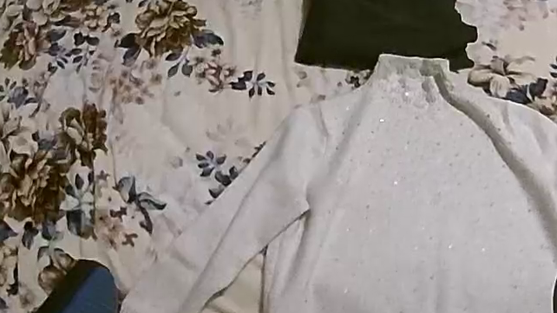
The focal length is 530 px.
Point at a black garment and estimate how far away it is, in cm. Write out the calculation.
Location: (360, 15)
Opposite edges: (304, 10), (476, 36)
Apparent size = √((476 - 304)² + (36 - 10)²) = 174 px
Actual size ≈ 31.8 cm
Distance = focal length · actual size / apparent size = 530 · 31.8 / 174 = 96.9 cm
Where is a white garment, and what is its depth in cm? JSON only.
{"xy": [408, 206], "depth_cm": 75.5}
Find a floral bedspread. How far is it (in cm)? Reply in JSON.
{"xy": [85, 104], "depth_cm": 87.1}
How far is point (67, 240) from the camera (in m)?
0.72
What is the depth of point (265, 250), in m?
0.73
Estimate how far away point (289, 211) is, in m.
0.75
